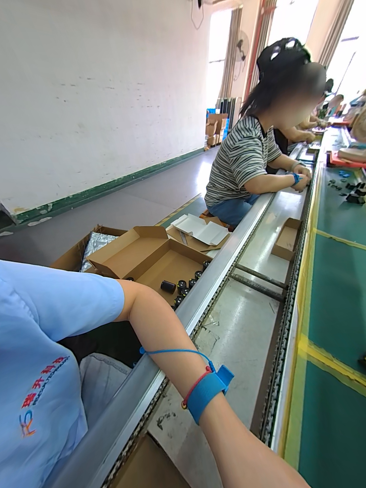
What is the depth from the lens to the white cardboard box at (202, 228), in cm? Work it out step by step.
Opposite edges: (179, 217), (223, 239)
Physical size across the view ≈ 27.7 cm
Apparent size = √((223 − 179)² + (239 − 217)²) = 49 px
Focal length ≈ 160 px
Depth = focal length × physical size / apparent size = 160 × 27.7 / 49 = 90.4 cm
